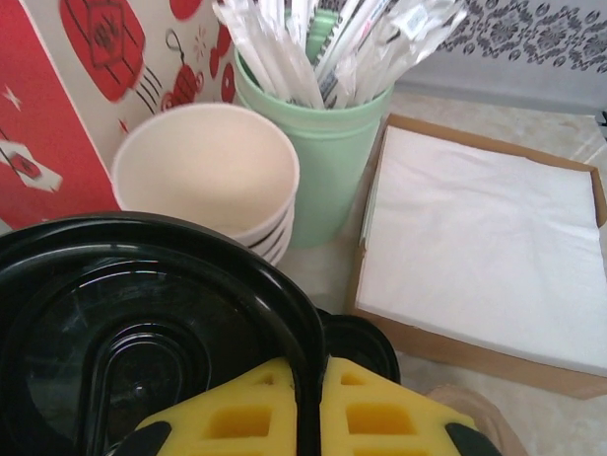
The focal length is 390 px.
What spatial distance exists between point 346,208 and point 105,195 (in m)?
0.182

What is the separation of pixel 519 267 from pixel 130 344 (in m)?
0.307

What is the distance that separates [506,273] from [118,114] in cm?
29.4

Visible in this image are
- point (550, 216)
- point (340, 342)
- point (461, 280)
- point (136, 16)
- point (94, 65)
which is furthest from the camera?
point (550, 216)

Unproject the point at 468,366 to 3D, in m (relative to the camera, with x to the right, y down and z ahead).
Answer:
(0.130, 0.109, 0.299)

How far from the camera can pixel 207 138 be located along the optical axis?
0.222m

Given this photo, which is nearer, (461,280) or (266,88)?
(266,88)

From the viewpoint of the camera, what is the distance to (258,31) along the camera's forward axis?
17.1cm

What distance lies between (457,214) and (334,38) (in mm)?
176

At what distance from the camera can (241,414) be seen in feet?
0.230

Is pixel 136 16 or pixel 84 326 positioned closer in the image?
pixel 84 326

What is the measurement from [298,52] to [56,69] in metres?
0.099

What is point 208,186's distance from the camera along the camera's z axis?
244mm

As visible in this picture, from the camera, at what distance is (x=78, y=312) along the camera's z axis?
0.090 meters

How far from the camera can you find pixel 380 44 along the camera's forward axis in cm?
17.7

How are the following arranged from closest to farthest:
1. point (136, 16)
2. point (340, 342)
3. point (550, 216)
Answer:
point (136, 16) < point (340, 342) < point (550, 216)

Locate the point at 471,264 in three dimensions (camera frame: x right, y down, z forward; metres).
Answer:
(0.135, 0.029, 0.308)

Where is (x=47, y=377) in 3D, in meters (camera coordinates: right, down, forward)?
(-0.060, 0.035, 0.090)

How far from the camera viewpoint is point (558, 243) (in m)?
0.327

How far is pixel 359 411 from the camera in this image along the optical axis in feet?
0.226

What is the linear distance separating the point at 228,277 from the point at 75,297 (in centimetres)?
3.8

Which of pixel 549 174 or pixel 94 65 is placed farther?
pixel 549 174

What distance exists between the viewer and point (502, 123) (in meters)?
0.473
